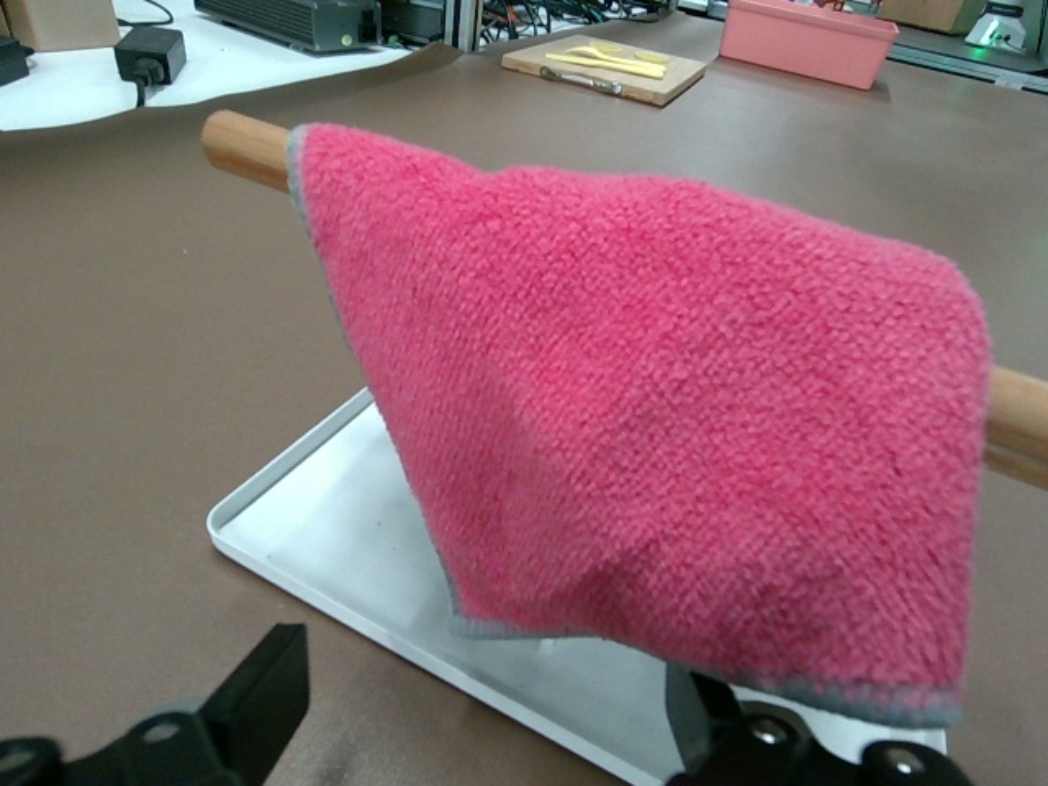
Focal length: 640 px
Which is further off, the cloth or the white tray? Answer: The white tray
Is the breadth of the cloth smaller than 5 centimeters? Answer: No
